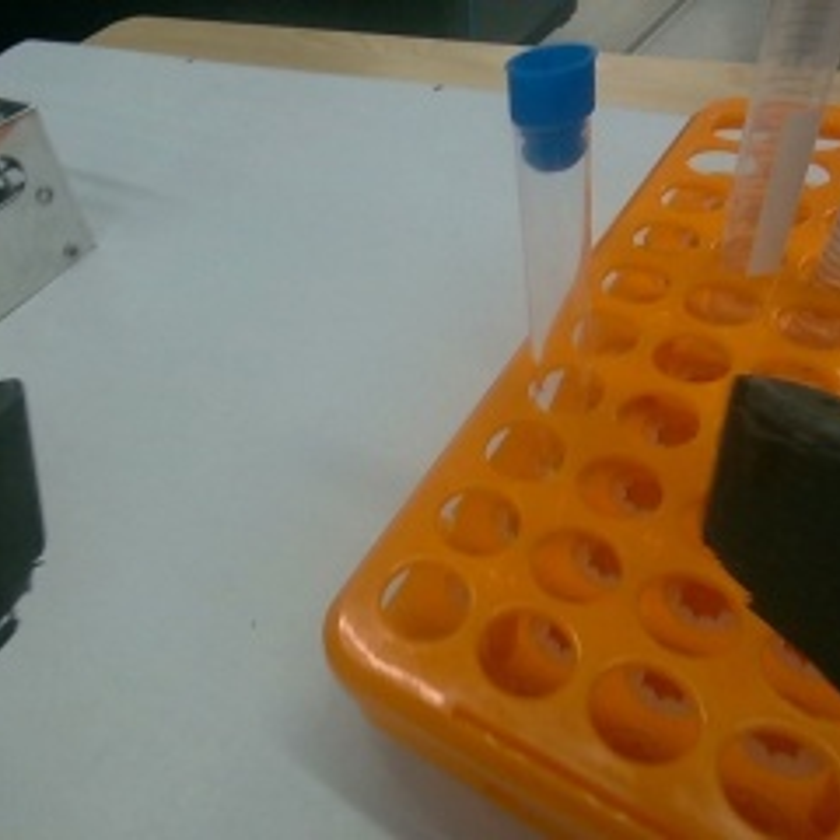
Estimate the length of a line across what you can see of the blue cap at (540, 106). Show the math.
Actual span ~ 1.5 cm
Edges: (512, 106), (593, 106)
Apparent span = 593 - 512 = 81 px
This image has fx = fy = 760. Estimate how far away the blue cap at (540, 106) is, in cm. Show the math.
Distance from the camera = focal length * actual span / apparent span = 760 * 1.5 / 81 = 14.1 cm
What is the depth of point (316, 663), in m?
0.205
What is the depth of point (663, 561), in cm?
15.2
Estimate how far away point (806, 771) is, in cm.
12.3
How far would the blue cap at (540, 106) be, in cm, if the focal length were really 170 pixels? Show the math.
Distance from the camera = focal length * actual span / apparent span = 170 * 1.5 / 81 = 3.1 cm
